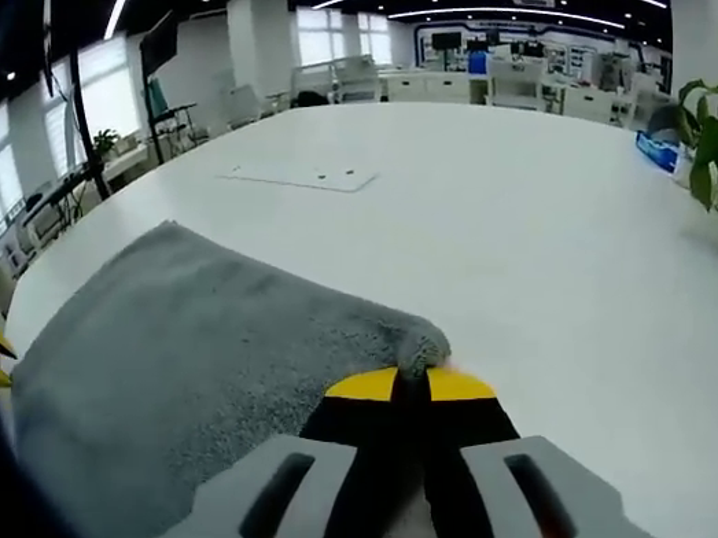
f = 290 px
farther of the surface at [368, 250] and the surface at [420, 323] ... surface at [368, 250]
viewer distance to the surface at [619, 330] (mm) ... 112
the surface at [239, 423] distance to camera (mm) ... 110
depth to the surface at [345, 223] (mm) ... 244
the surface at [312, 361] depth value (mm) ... 132
